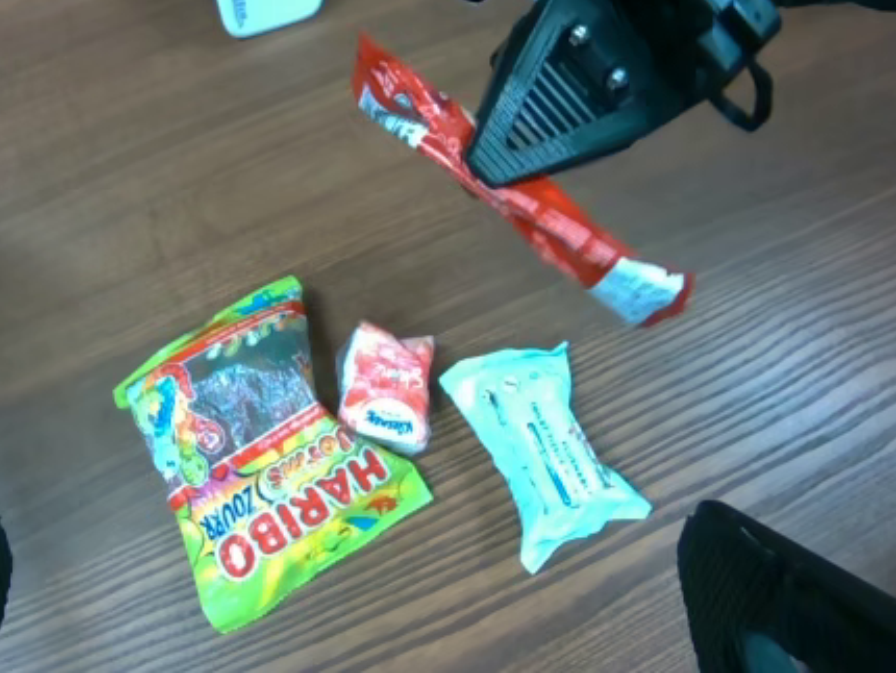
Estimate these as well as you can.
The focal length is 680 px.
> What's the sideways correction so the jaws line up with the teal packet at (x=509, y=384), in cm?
Right: 9.6 cm
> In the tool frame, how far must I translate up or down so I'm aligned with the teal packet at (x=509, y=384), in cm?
Down: 15.1 cm
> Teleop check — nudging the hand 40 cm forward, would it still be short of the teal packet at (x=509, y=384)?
No
